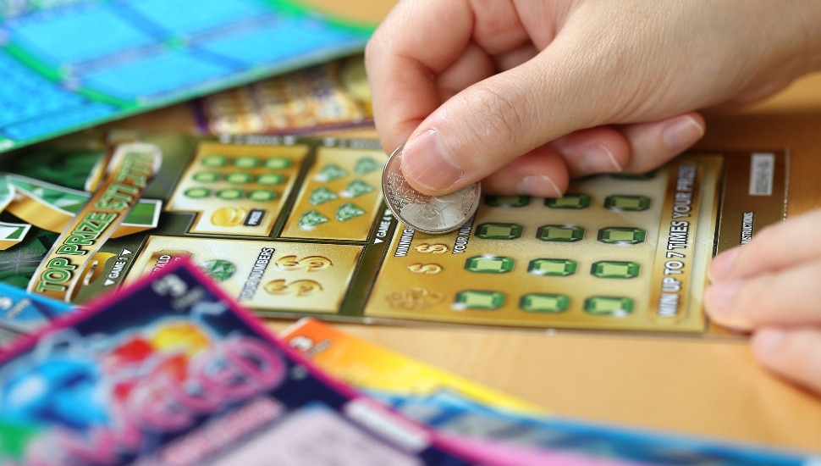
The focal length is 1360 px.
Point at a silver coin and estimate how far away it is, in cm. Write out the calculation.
Pixel: (425, 203)
Edges: (382, 183), (470, 219)
Apparent size = √((470 - 382)² + (219 - 183)²) = 95 px
Real size ≈ 2.4 cm
Depth = focal length × real size / apparent size = 1360 × 2.4 / 95 = 34.4 cm
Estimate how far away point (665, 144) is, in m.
0.36
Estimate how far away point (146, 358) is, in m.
0.29
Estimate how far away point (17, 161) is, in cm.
38.9
